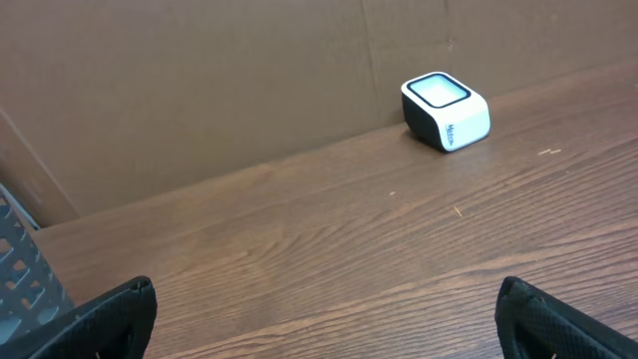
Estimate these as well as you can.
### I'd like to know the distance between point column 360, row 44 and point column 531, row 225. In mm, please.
397 mm

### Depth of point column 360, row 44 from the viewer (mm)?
562 mm

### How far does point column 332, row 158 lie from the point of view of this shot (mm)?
572 mm

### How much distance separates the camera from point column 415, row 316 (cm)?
27.1 cm

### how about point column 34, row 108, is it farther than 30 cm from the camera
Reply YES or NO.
YES

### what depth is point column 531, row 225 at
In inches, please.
12.7 in

